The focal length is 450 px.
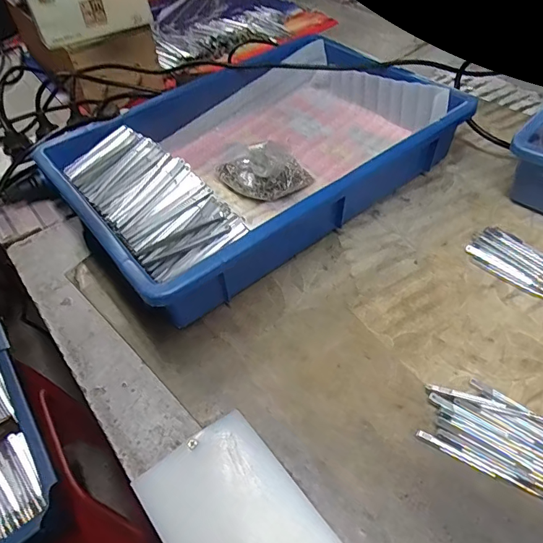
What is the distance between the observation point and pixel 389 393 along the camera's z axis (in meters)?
0.365

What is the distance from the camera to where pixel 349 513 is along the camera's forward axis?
0.308m

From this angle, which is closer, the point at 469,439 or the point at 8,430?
the point at 469,439

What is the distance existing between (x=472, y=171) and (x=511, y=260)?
14.8 centimetres

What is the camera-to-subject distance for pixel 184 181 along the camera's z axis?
415mm

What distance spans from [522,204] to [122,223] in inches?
16.74

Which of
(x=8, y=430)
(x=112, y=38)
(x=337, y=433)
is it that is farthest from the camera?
(x=112, y=38)

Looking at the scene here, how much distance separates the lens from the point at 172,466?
0.325 m

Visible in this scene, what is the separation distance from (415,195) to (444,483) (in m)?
0.313

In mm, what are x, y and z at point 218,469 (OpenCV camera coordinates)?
(-38, 143, 322)

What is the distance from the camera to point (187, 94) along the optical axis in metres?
0.563

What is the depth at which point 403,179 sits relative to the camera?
500 mm

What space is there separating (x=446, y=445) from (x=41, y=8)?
0.630 metres

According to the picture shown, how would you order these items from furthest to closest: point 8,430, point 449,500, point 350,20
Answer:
1. point 350,20
2. point 8,430
3. point 449,500

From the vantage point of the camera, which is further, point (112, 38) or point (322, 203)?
point (112, 38)

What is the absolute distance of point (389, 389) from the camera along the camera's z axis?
367 millimetres

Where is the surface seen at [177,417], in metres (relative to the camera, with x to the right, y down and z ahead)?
(-0.076, 0.118, 0.361)

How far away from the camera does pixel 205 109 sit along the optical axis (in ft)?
1.900

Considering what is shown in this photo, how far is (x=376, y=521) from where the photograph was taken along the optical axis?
304mm

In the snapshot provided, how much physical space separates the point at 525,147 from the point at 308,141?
0.812 ft

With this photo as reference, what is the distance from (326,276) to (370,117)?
269 mm

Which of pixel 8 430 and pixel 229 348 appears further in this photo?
pixel 8 430

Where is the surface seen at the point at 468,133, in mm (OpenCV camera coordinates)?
(254, -177, 575)
